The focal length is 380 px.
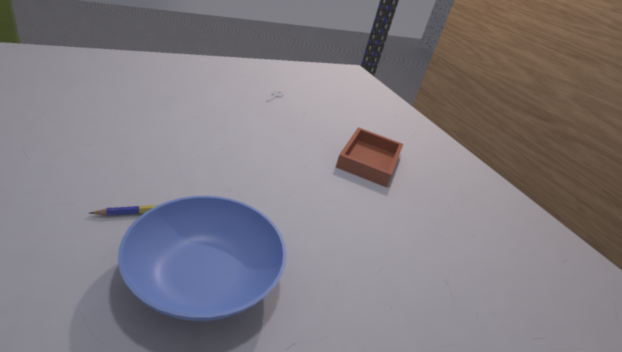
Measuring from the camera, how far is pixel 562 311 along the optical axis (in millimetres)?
401

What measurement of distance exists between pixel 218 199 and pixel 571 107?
2.365 ft

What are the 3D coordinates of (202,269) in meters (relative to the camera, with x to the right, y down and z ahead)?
(-0.097, 0.084, 0.340)

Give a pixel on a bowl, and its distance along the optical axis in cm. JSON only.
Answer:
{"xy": [202, 257], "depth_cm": 35.1}

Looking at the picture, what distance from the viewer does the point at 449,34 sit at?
989mm

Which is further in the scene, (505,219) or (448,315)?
(505,219)

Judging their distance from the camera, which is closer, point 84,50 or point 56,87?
point 56,87

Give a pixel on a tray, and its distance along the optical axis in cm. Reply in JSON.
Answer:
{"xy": [371, 154], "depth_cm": 58.3}

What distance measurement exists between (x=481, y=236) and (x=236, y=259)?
0.31m

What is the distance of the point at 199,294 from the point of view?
1.047ft

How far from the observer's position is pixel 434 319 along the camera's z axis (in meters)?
0.36

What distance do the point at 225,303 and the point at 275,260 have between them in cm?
5.6

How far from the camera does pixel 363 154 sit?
0.58m

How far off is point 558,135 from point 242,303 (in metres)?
0.74

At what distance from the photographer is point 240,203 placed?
0.38m

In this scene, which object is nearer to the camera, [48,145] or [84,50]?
[48,145]

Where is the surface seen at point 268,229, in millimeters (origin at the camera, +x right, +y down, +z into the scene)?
(-40, 51, 364)

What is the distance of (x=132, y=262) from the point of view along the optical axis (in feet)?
1.02

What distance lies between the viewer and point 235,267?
35.0 cm
